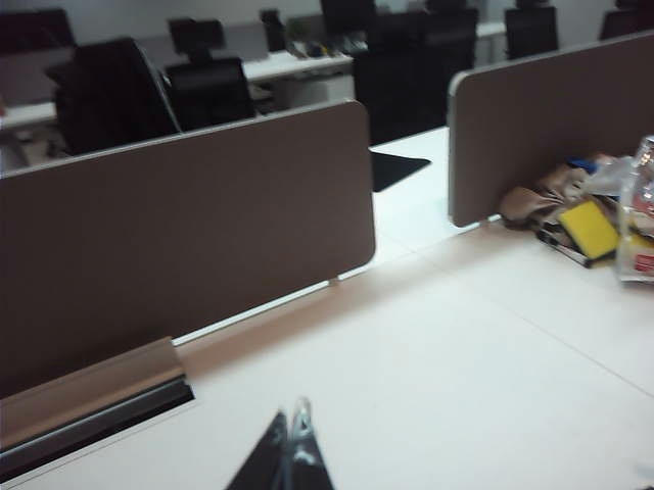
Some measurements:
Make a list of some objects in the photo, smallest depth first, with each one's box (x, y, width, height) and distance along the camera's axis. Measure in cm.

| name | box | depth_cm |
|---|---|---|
| gray desk divider | [0, 102, 375, 296] | 66.9 |
| yellow sponge | [559, 201, 60, 58] | 89.0 |
| clear plastic bag | [582, 155, 52, 42] | 89.4 |
| gray desk divider | [449, 34, 205, 192] | 95.7 |
| black office chair | [46, 38, 134, 116] | 241.1 |
| black office chair | [353, 49, 77, 96] | 247.7 |
| black computer monitor | [169, 18, 56, 44] | 274.1 |
| black office chair | [417, 8, 61, 119] | 280.6 |
| black office chair | [167, 58, 88, 73] | 285.2 |
| gray desk divider | [0, 47, 74, 59] | 364.7 |
| black computer monitor | [0, 8, 76, 47] | 367.5 |
| black office chair | [505, 0, 54, 59] | 392.5 |
| gray desk divider | [137, 22, 132, 47] | 436.7 |
| green potted plant | [285, 19, 25, 38] | 439.9 |

